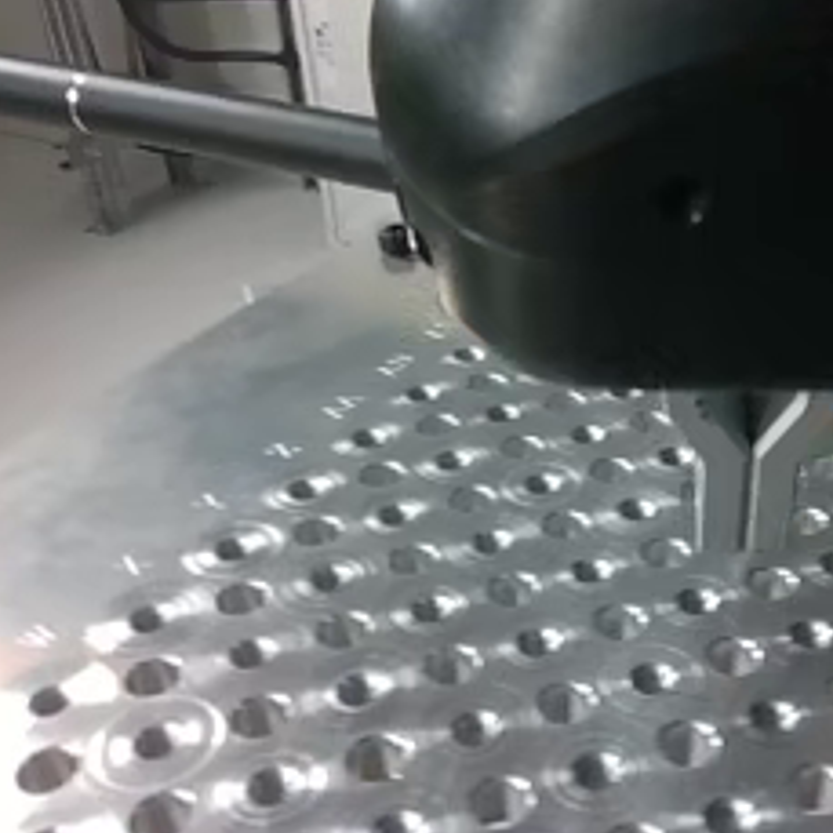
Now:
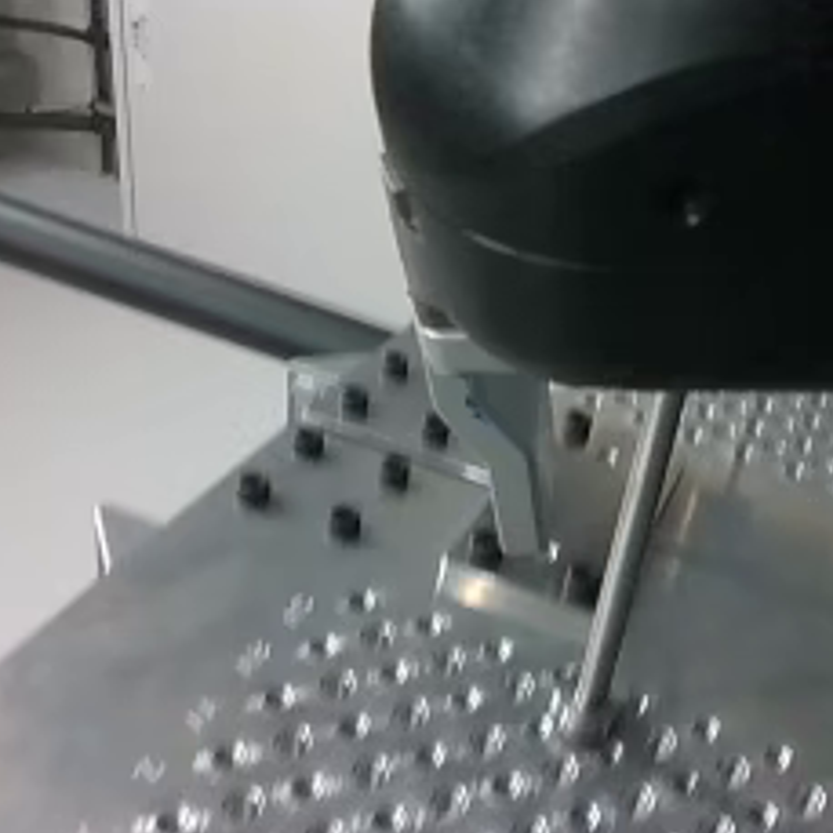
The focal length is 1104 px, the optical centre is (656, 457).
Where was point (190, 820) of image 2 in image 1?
[325, 492]
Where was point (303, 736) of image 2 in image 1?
[447, 424]
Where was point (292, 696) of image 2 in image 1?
[436, 395]
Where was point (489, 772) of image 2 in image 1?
[655, 450]
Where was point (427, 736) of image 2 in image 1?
[583, 422]
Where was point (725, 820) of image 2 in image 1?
out of view
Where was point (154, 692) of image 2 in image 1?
[290, 395]
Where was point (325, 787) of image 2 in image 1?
[471, 464]
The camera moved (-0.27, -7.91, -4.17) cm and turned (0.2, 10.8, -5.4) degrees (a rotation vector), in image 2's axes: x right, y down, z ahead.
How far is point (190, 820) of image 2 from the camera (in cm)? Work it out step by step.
Same point in image 1: (325, 492)
Lens distortion: small
With the camera's turn undone = (325, 492) rotated by (-0.2, -10.8, 5.4) degrees = (80, 455)
Disparity in y = 455 − 820 = -365 px
Pixels from centre = 455 − 457 = -2 px
Depth = (focal length × move down − pixels from centre × move ahead) ÷ disparity = (1104 × (-7.91) − (-2) × (-4.17)) ÷ (-365) = (-8732.64 − 8.34) ÷ (-365) = -8740.98 ÷ (-365) = 23.9 cm
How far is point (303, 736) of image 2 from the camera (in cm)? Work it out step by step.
Same point in image 1: (447, 424)
Lens distortion: small
With the camera's turn undone = (447, 424) rotated by (-0.2, -10.8, 5.4) degrees = (225, 395)
Disparity in y = 395 − 736 = -341 px
Pixels from centre = 395 − 457 = -62 px
Depth = (focal length × move down − pixels from centre × move ahead) ÷ disparity = (1104 × (-7.91) − (-62) × (-4.17)) ÷ (-341) = (-8732.64 − 258.54) ÷ (-341) = -8991.18 ÷ (-341) = 26.4 cm
